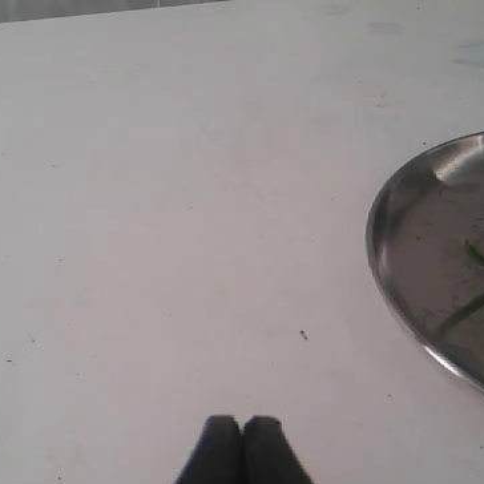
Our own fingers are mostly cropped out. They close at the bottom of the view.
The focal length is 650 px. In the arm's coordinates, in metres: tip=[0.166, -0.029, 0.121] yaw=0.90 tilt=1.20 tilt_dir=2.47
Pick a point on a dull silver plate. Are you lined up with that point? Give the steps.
Dull silver plate: at (408, 274)
Spot straight below the gripper: below the image
Offset right in the image: about 0.090 m
Offset up in the image: about 0.190 m
Image right, in the arm's axes = (cos(yaw), sin(yaw)) = (cos(0.90), sin(0.90)) = (0.622, 0.783)
Image up, in the arm's axes = (-sin(yaw), cos(yaw)) = (-0.783, 0.622)
Move = offset right * image right + offset up * image up = 0.090 * (0.622, 0.783) + 0.190 * (-0.783, 0.622) = (-0.093, 0.189) m
New position = tip + move = (0.166, -0.029) + (-0.093, 0.189) = (0.073, 0.160) m
Distance to move = sqrt((-0.093)^2 + 0.189^2) = 0.211 m
Lined up (within 0.02 m)? 0.211 >= 0.02, so no
